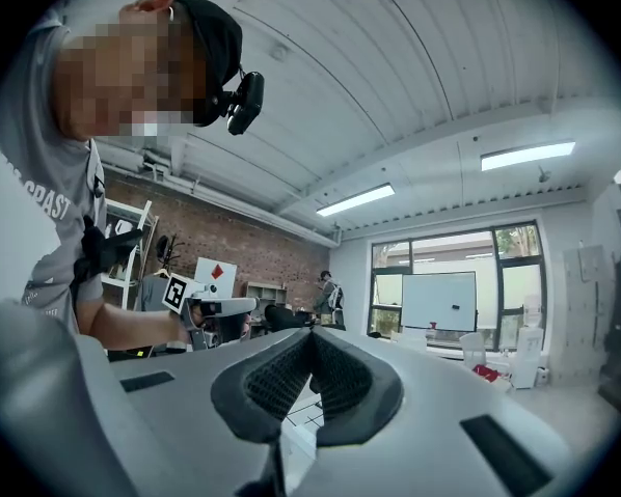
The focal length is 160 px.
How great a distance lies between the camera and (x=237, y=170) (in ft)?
7.072

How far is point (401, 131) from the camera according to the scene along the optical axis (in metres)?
1.250

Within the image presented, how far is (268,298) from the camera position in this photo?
287.8 cm

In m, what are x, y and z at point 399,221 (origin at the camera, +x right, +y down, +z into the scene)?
(1.868, -0.577, 3.021)

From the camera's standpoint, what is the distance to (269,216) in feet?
9.154

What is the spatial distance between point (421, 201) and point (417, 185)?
49.4 cm

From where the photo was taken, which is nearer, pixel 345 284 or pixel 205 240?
pixel 205 240

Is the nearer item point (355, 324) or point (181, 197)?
point (181, 197)

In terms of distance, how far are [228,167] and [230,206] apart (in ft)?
2.118

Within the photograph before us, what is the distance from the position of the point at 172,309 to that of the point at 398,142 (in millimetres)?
2053

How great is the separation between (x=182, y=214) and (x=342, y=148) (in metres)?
2.549

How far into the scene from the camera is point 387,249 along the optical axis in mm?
3463

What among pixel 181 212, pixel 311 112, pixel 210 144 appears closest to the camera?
pixel 311 112

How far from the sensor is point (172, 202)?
1.999 meters

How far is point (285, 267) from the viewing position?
3373 mm

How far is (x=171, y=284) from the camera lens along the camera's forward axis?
0.241 metres

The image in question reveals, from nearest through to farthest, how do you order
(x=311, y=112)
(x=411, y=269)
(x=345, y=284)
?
(x=311, y=112), (x=411, y=269), (x=345, y=284)

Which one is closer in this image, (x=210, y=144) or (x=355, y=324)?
(x=210, y=144)

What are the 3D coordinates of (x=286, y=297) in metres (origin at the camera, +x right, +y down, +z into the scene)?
(-0.512, 1.022, 3.168)

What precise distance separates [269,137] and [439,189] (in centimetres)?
248.4

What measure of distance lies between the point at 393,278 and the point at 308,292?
1.996 meters

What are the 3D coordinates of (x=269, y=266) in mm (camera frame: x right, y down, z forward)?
(-836, 359, 3119)

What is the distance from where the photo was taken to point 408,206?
2541 millimetres
